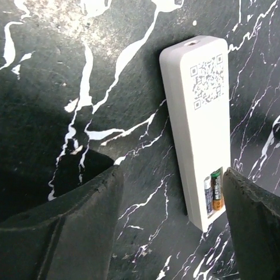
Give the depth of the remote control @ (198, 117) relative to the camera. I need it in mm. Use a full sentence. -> The z-distance from the camera to the remote control @ (198, 117) is 146 millimetres.
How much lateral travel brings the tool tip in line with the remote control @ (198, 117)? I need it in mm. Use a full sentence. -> I need to move sideways to line up with the remote control @ (198, 117), and the move is 15 millimetres right.
